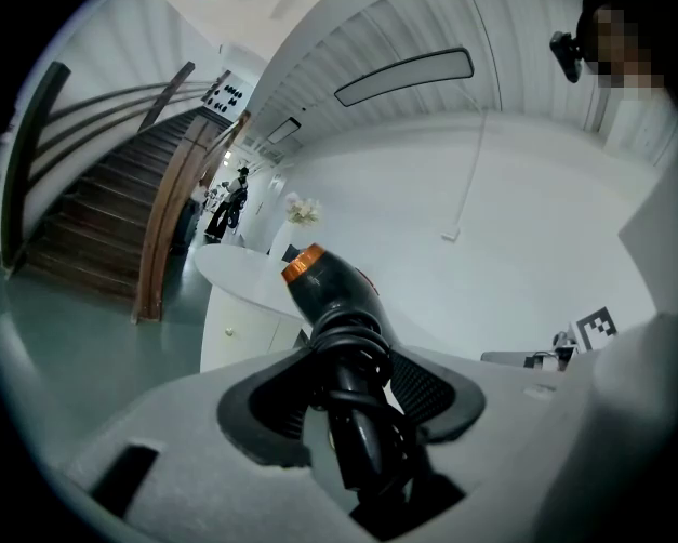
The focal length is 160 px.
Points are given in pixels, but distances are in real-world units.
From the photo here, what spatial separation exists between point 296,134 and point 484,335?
135.02 inches

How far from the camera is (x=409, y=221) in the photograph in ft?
3.289

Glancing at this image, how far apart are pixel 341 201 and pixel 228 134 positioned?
168.8 centimetres

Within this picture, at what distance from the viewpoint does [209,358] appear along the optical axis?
44.4 centimetres

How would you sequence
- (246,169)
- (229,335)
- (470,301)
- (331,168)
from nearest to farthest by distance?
(229,335) → (470,301) → (331,168) → (246,169)

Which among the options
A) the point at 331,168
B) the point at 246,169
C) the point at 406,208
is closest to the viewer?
the point at 406,208

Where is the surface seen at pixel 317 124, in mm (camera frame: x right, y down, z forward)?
(-327, -2144, 1897)

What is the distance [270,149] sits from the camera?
2736 mm

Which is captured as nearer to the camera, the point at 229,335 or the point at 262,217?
the point at 229,335

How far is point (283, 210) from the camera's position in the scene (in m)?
2.308

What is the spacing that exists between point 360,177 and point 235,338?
1.539 metres

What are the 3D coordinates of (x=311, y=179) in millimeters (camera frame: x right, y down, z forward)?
(-363, -1229, 1982)

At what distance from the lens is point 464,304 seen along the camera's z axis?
0.701 meters

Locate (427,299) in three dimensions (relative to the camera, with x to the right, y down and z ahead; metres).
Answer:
(0.492, 0.155, 0.833)

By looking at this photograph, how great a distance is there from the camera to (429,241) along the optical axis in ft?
2.920

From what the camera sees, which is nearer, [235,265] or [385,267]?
[235,265]

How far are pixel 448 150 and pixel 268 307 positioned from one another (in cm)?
144.3

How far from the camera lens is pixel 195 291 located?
1309 mm

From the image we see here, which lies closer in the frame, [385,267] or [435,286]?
[435,286]

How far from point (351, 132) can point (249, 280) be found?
2.234 m

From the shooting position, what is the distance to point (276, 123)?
2.010 meters

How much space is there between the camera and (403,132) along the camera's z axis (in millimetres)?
1165

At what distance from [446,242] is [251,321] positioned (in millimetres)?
999
